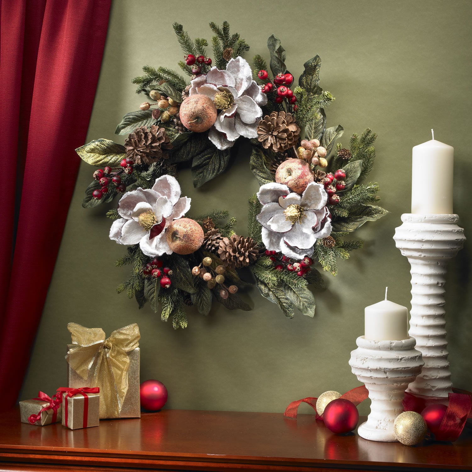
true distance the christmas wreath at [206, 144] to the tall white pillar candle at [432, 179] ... 0.4 meters
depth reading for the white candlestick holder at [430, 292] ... 1.3 meters
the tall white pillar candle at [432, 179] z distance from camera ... 1.3 meters
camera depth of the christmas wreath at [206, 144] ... 1.5 meters
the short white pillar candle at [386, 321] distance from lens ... 1.3 meters
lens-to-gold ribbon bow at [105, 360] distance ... 1.4 meters
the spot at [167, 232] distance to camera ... 1.4 meters
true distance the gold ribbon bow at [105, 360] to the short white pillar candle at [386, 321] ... 0.5 meters
